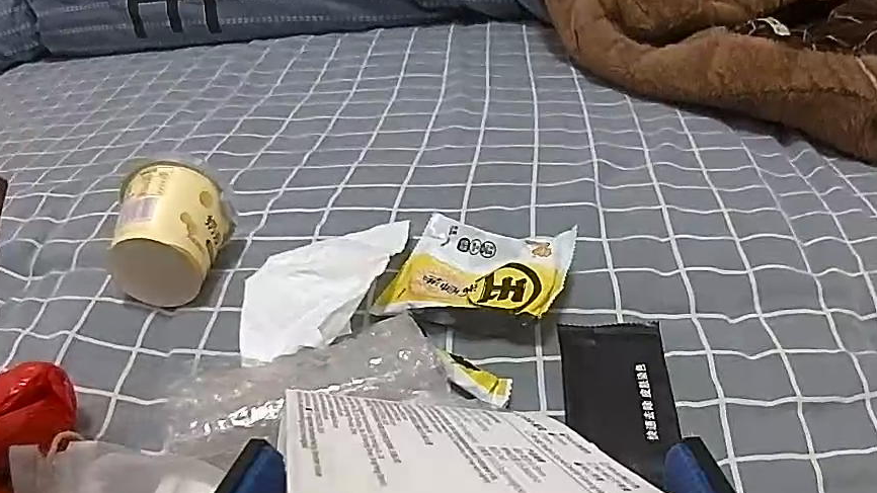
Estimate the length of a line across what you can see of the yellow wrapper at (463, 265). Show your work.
Real size ≈ 9.9 cm
Edge pixels: (403, 262), (568, 271)
Apparent size = √((568 - 403)² + (271 - 262)²) = 165 px
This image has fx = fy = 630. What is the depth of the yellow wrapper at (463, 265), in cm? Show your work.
Depth = focal length · real size / apparent size = 630 · 9.9 / 165 = 37.8 cm
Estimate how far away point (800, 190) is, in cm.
47.8
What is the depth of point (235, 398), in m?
0.292
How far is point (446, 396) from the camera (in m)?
0.300
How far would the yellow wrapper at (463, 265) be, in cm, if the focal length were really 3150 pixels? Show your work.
Depth = focal length · real size / apparent size = 3150 · 9.9 / 165 = 189.0 cm
